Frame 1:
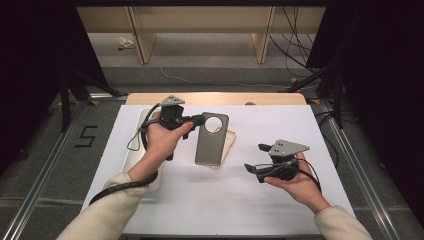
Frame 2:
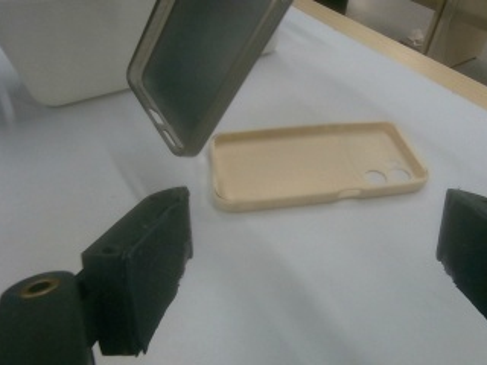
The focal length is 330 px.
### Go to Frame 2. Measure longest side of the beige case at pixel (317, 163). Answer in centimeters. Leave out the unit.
17

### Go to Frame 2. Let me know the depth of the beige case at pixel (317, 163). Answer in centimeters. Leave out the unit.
27

